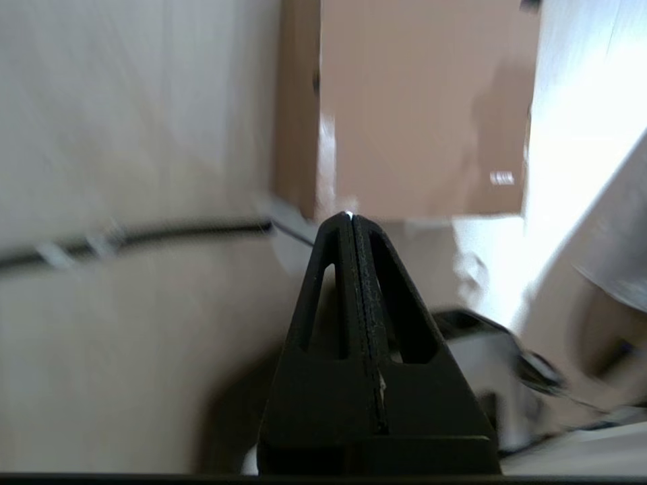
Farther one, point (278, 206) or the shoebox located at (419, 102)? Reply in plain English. For point (278, 206) versus the shoebox located at (419, 102), the deeper object is point (278, 206).
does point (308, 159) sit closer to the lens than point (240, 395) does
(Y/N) Y
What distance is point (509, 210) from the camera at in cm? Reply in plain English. From the lens, point (509, 210) is about 66.1 centimeters away.
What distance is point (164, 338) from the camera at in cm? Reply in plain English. Looking through the camera, point (164, 338) is about 65.3 centimeters away.
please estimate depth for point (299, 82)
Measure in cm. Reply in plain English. In camera coordinates, point (299, 82) has a depth of 55.3 centimeters.
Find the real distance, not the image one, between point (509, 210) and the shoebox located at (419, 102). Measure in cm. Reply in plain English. The distance separating point (509, 210) and the shoebox located at (419, 102) is roughly 22.5 centimeters.
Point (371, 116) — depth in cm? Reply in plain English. The camera sees point (371, 116) at a depth of 54.0 centimeters.
